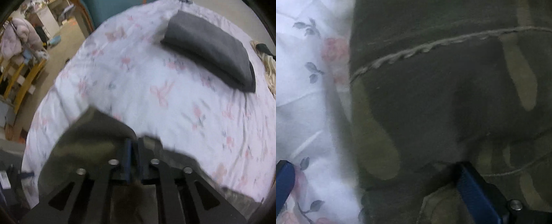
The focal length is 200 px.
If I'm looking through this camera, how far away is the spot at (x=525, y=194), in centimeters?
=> I'd estimate 11.3 centimetres.
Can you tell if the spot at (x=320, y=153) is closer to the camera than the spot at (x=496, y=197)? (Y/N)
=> N
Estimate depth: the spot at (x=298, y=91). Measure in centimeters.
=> It's roughly 10.0 centimetres from the lens.
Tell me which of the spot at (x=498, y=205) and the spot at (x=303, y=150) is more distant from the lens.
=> It's the spot at (x=303, y=150).
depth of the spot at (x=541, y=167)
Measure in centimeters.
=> Estimated at 11.3 centimetres.
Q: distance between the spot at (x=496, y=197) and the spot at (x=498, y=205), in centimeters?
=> Best guess: 0.7 centimetres.
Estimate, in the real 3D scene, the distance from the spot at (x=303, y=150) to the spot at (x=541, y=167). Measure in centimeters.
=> Looks like 15.3 centimetres.
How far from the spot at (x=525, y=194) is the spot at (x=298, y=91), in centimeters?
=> It comes to 16.0 centimetres.
